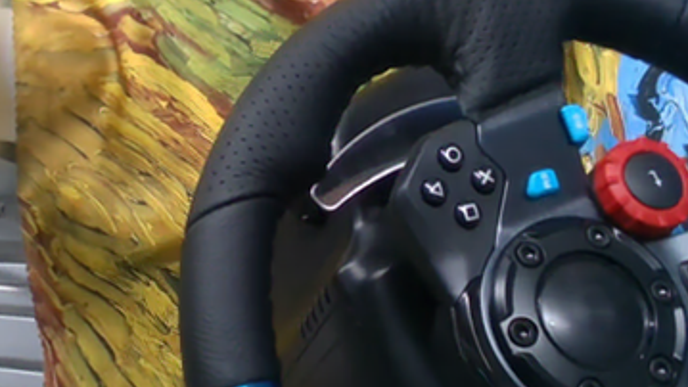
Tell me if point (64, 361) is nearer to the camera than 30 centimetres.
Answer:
nope
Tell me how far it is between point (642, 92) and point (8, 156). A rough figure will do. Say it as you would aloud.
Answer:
forty-one centimetres
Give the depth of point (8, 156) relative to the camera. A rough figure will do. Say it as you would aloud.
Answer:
sixty centimetres
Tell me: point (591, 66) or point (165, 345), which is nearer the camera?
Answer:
point (591, 66)
